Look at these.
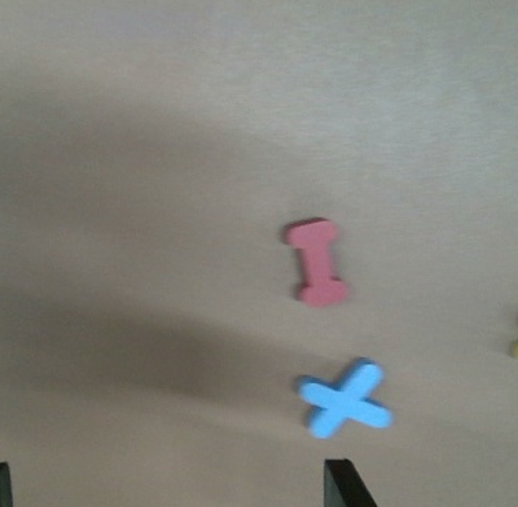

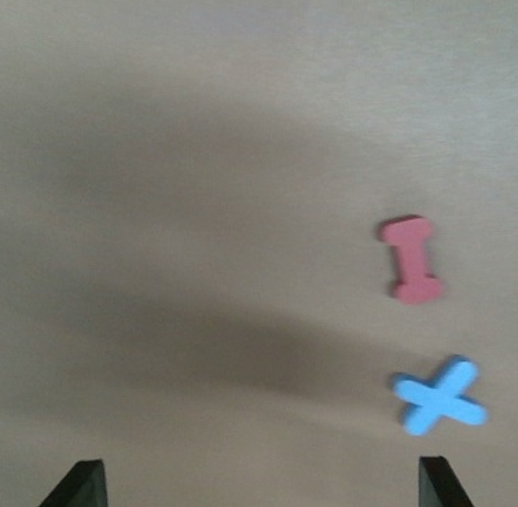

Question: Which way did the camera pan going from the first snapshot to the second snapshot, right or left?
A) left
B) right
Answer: A)

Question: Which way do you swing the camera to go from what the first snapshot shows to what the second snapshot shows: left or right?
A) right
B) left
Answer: B)

